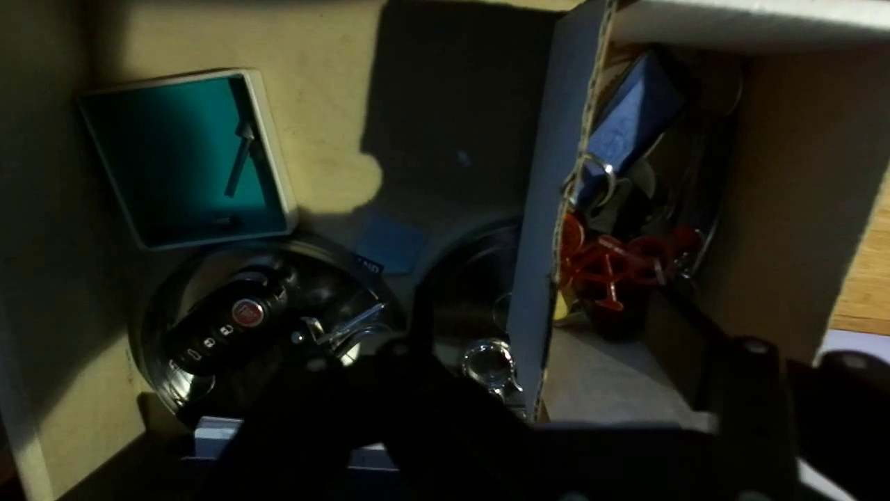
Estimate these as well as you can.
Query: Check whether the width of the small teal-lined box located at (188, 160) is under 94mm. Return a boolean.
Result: true
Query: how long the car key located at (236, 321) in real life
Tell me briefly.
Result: 76mm, roughly.
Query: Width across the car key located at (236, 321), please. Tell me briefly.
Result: I'd estimate 34mm.
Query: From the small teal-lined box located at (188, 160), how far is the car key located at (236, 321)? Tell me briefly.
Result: They're about 77mm apart.
